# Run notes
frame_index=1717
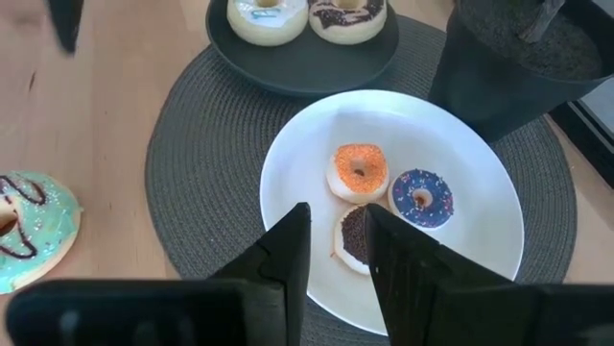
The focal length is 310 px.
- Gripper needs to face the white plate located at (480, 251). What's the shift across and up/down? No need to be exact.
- right by 118 mm, then down by 80 mm
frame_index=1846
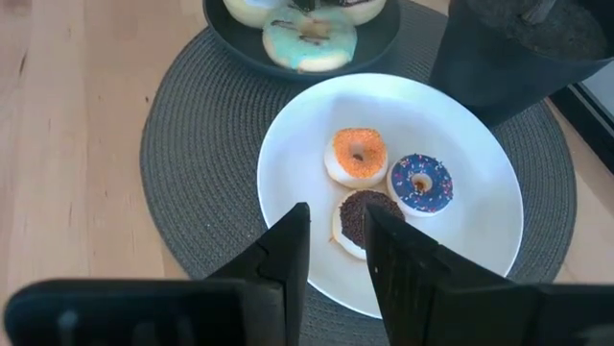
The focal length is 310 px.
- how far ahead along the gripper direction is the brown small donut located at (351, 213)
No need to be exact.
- 91 mm
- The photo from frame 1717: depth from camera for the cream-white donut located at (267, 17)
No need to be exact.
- 293 mm
